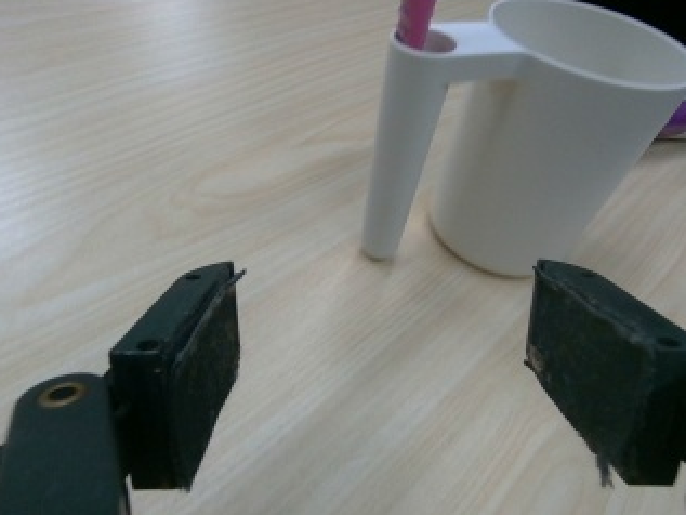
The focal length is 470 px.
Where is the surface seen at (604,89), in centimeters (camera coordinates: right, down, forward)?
(8.1, -5.2, 14.4)

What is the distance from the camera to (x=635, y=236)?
25.1 cm

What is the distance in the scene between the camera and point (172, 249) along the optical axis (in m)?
0.204

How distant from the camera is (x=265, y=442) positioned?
15.6 cm

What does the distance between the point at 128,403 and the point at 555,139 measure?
0.154 meters

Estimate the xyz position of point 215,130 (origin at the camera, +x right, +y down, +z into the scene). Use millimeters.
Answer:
(-72, -72, 267)

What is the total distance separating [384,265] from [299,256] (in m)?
0.038

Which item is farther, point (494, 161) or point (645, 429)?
point (494, 161)

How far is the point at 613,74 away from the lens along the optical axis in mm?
195

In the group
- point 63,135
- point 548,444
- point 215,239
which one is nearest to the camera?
point 548,444

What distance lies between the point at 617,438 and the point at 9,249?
0.719 feet

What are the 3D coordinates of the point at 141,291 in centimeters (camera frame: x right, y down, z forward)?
(-8.0, 1.3, 18.8)

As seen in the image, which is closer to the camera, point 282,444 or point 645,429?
point 645,429

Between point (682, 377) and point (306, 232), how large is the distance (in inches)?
6.76

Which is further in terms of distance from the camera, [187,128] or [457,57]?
[187,128]

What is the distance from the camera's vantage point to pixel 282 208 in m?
0.230

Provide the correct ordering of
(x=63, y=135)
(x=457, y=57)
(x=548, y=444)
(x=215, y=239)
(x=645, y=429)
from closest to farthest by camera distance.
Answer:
(x=645, y=429) → (x=457, y=57) → (x=548, y=444) → (x=215, y=239) → (x=63, y=135)

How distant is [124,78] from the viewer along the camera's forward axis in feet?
0.958

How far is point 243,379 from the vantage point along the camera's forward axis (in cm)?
16.9

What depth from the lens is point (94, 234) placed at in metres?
0.205

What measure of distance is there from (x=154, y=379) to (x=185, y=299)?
0.062 ft

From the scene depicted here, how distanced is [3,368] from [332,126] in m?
0.202

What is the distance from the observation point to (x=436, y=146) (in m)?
0.282
